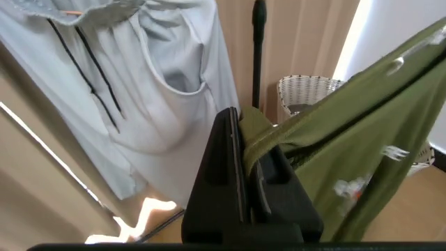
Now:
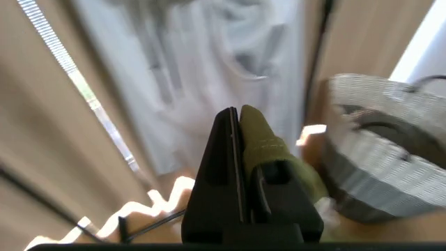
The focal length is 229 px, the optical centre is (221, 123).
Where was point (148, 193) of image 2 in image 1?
[111, 221]
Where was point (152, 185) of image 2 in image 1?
[113, 213]
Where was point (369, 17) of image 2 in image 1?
[302, 24]
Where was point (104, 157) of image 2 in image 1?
[54, 191]
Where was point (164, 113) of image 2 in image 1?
[111, 136]
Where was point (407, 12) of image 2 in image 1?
[332, 18]
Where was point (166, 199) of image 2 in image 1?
[133, 225]
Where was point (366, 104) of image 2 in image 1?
[311, 102]
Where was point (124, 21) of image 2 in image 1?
[52, 47]
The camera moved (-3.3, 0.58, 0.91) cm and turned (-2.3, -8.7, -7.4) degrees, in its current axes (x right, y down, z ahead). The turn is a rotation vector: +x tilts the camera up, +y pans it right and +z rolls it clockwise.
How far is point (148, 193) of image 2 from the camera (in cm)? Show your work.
Match in image 1: (111, 221)
Lens distortion: small
With the camera's turn undone = (111, 221) rotated by (2.3, 8.7, 7.4) degrees = (142, 193)
Disparity in x = 142 - 148 = -6 px, too small to triangulate
Depth: about 94.5 cm
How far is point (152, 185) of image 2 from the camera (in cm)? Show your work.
Match in image 1: (113, 213)
Lens distortion: small
With the camera's turn undone = (113, 213) rotated by (2.3, 8.7, 7.4) degrees = (145, 186)
Disparity in x = 145 - 152 = -7 px, too small to triangulate
Depth: about 91.0 cm
